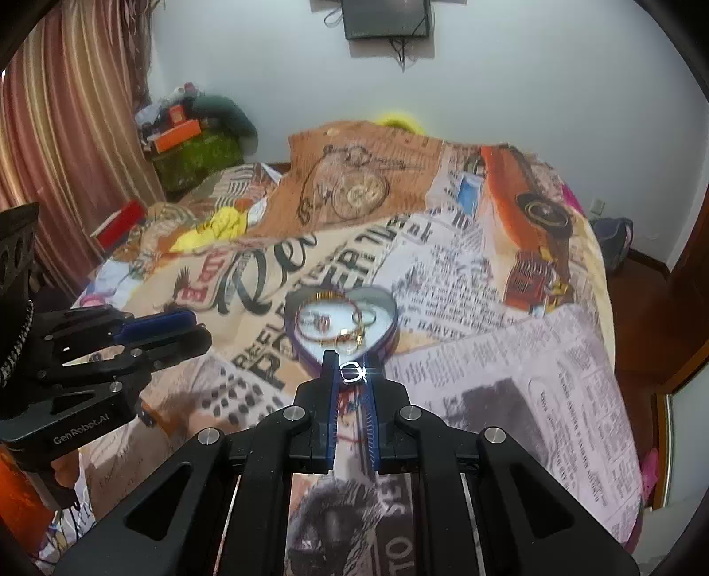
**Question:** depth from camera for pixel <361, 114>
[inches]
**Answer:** 48.3 inches

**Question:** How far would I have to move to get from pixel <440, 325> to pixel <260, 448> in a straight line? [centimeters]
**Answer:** 22.3 centimeters

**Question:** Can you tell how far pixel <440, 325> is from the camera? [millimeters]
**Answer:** 254 millimeters

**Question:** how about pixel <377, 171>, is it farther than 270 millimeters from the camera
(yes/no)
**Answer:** yes

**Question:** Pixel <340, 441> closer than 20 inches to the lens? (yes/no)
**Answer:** yes

